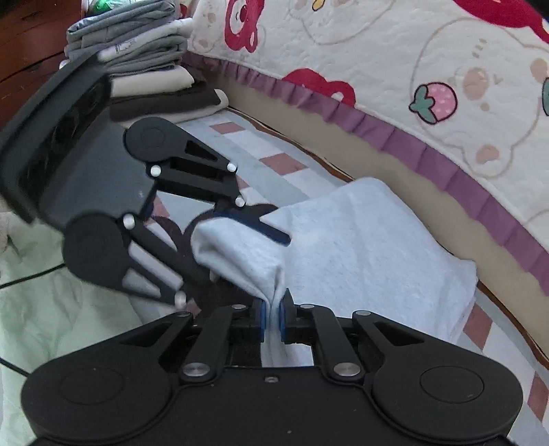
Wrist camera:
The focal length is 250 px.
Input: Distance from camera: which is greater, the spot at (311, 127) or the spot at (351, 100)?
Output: The spot at (311, 127)
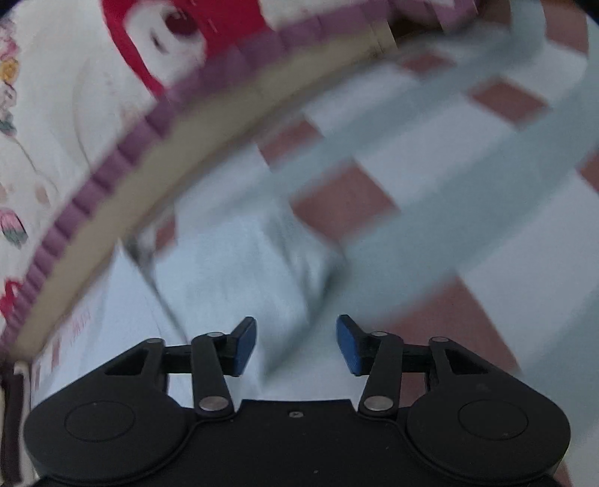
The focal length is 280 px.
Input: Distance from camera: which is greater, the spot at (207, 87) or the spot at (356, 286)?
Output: The spot at (207, 87)
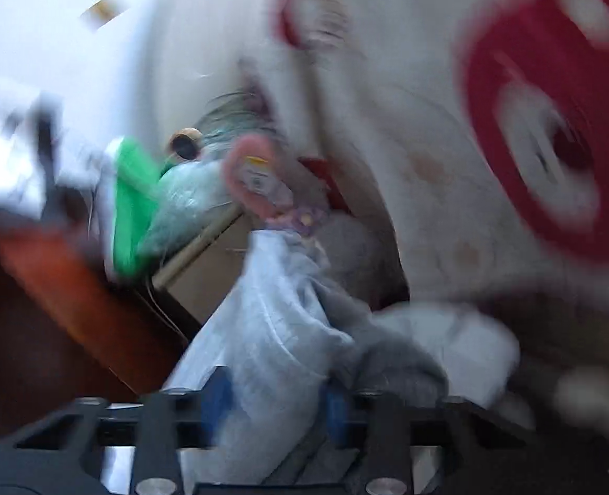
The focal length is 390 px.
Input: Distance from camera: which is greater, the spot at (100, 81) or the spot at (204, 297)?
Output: The spot at (100, 81)
